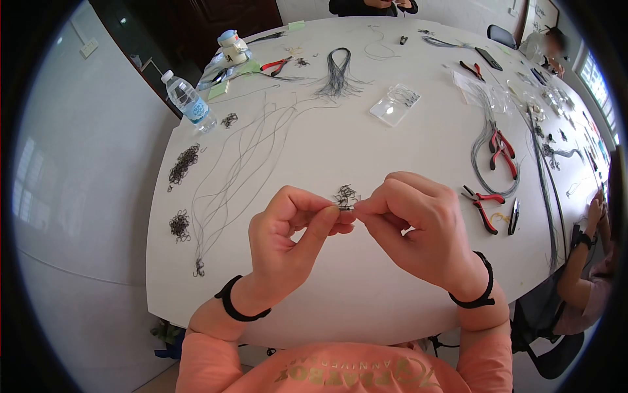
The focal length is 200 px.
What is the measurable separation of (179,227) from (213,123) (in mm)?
287

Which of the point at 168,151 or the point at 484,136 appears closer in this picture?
the point at 484,136

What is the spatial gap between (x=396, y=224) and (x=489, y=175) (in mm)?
356

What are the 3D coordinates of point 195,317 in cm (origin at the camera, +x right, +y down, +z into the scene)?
(-19.4, 19.2, 22.9)

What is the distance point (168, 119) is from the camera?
0.744 metres

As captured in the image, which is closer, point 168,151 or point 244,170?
point 244,170

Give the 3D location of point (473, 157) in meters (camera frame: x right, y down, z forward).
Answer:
(0.340, -0.084, 0.338)

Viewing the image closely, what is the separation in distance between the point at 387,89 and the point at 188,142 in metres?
0.555

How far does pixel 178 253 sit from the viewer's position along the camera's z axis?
36.1 cm

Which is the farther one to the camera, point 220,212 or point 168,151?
point 168,151

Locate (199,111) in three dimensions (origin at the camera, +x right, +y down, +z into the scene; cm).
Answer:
(-29.5, -21.0, 39.9)

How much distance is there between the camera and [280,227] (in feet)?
0.542

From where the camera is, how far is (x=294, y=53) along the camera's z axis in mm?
563

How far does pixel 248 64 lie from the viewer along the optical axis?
57.6 centimetres

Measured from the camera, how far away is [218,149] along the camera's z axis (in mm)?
444

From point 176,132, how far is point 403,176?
66.2 cm

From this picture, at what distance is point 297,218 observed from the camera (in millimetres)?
184

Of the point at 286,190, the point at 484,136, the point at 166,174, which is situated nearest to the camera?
the point at 286,190

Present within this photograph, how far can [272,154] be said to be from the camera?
41.4 centimetres

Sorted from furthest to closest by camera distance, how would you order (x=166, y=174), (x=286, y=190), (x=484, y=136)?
(x=166, y=174)
(x=484, y=136)
(x=286, y=190)

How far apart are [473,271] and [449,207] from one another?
7.6cm

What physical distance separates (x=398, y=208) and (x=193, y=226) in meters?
0.422

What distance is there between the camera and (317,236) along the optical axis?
0.171m
